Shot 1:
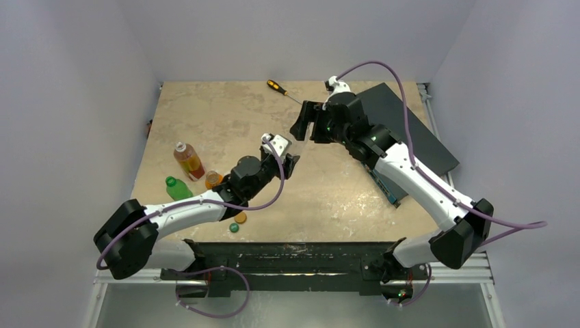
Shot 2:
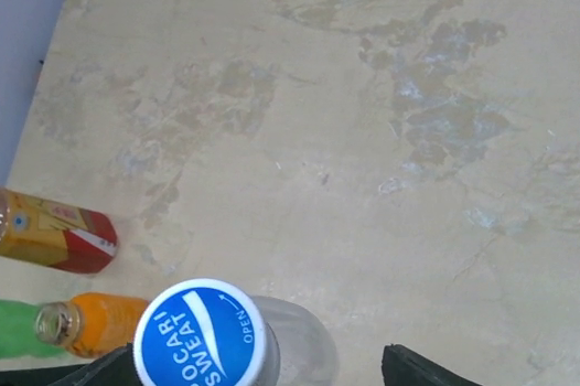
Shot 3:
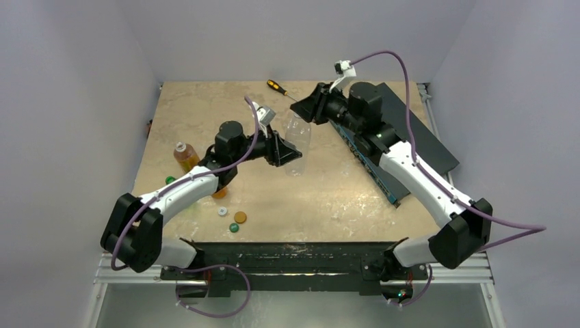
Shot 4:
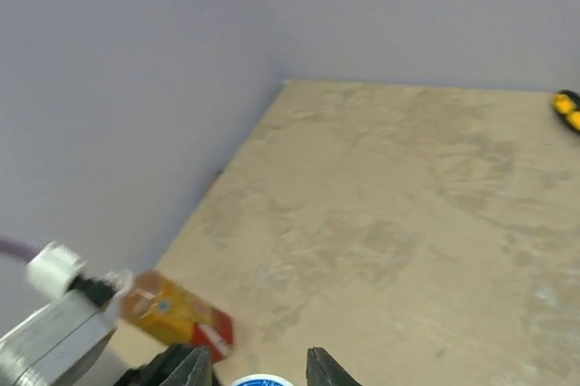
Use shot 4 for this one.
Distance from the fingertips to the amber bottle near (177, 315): 0.404 meters.
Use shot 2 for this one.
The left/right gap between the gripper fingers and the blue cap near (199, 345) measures 0.012 meters to the left.
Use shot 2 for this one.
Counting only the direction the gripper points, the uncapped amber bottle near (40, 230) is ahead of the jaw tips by 0.271 meters.
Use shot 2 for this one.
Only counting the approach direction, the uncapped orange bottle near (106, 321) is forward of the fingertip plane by 0.197 meters.
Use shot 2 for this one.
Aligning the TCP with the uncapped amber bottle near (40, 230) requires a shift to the left.
